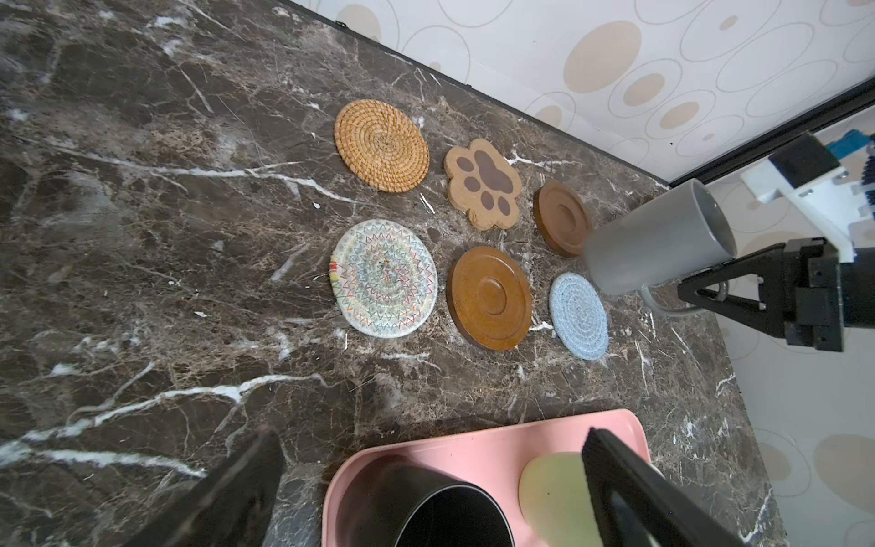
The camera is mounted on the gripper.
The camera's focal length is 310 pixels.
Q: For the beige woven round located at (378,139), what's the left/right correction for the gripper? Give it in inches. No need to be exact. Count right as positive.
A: -2
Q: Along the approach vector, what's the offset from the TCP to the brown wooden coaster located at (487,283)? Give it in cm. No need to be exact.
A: 24
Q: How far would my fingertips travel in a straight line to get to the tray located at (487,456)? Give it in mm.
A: 226
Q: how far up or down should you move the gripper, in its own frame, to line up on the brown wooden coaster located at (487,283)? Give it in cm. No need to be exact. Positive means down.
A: 7
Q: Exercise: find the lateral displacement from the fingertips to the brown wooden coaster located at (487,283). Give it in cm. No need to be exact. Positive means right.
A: 6
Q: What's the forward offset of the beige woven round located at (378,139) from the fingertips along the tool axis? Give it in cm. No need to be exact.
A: 29
